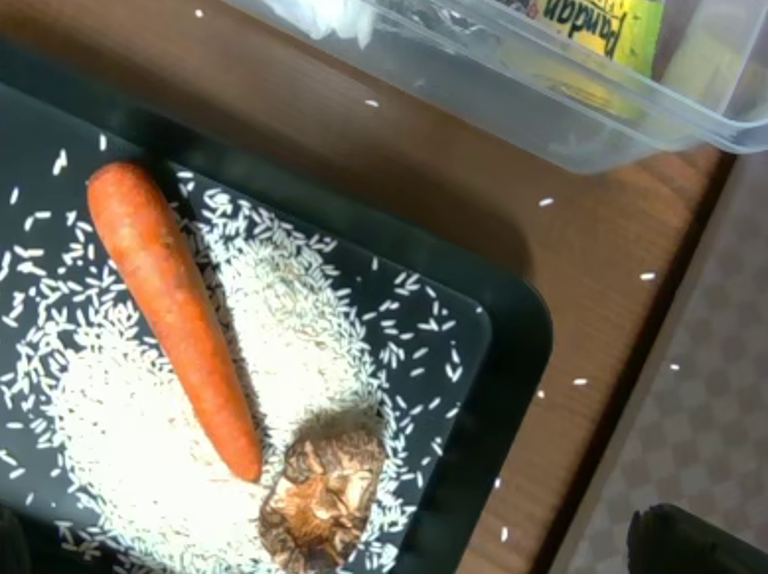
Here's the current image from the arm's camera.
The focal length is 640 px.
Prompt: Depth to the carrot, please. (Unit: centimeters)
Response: 23.9 cm

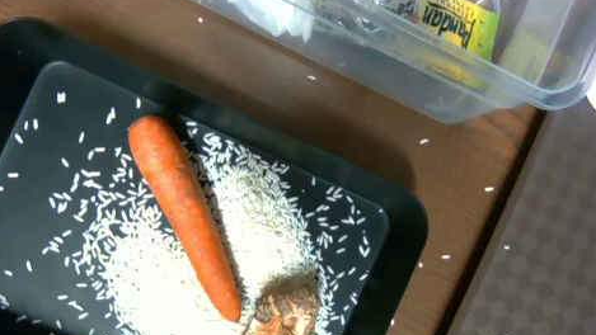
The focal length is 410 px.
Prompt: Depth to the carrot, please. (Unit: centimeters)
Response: 23.8 cm

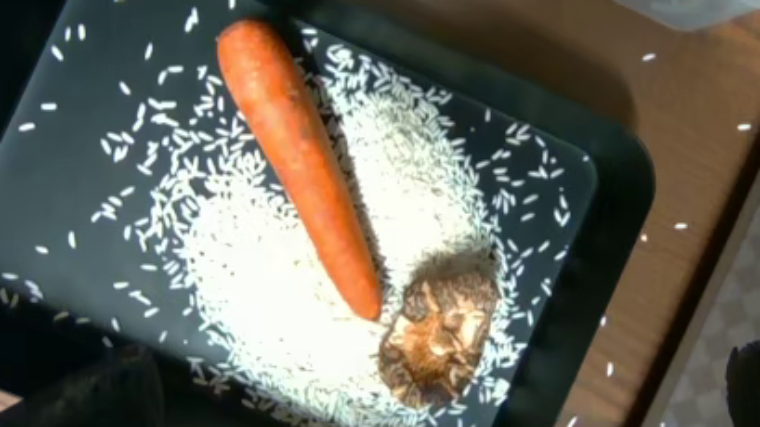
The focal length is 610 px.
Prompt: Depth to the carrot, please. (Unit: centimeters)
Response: 24.0 cm

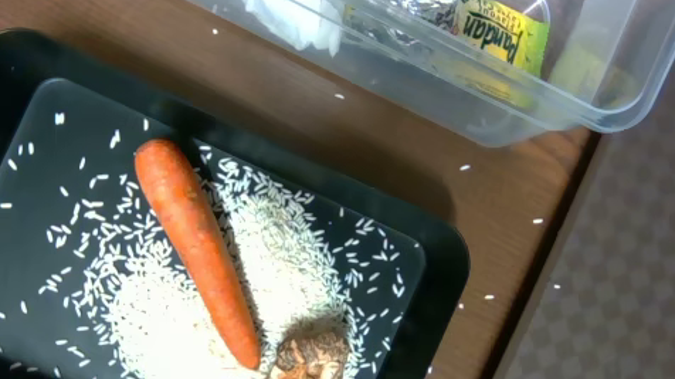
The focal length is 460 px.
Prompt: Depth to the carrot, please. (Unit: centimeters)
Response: 23.8 cm

